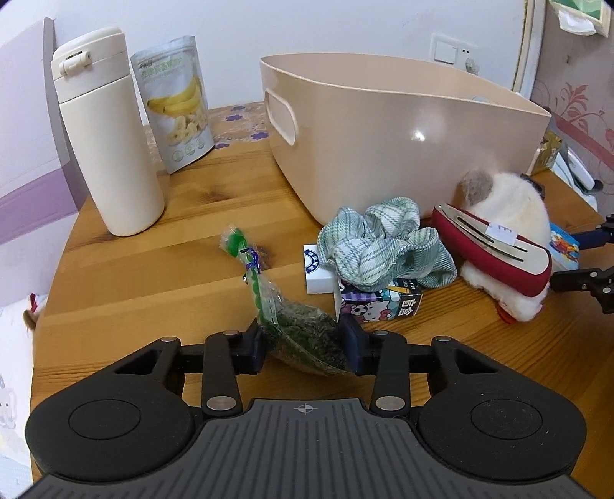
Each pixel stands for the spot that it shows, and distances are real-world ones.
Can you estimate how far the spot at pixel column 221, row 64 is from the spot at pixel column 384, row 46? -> about 343 millimeters
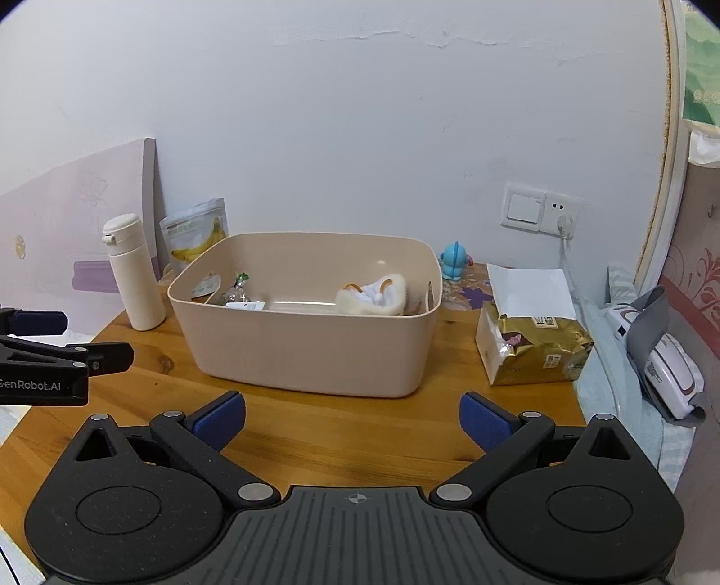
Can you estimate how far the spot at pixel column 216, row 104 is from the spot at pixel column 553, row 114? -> about 693 millimeters
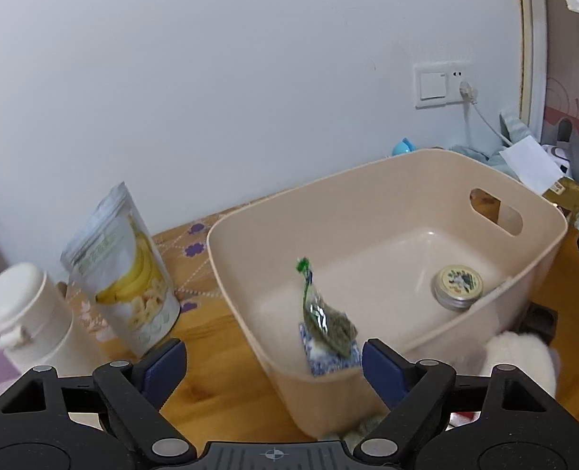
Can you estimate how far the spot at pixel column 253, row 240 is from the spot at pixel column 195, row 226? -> about 238 millimeters
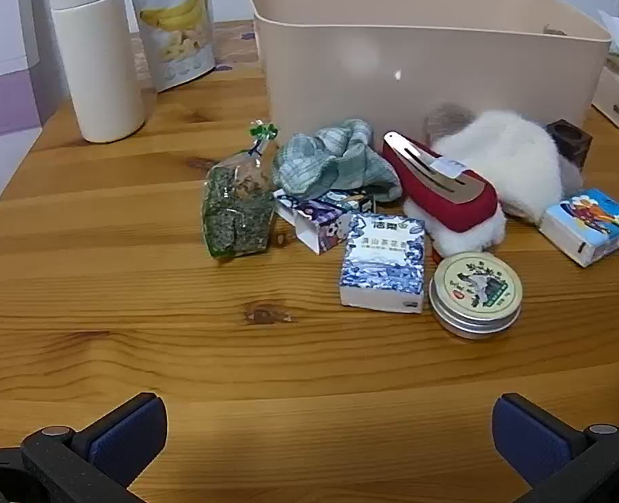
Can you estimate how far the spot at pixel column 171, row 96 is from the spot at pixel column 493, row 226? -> about 366 millimeters
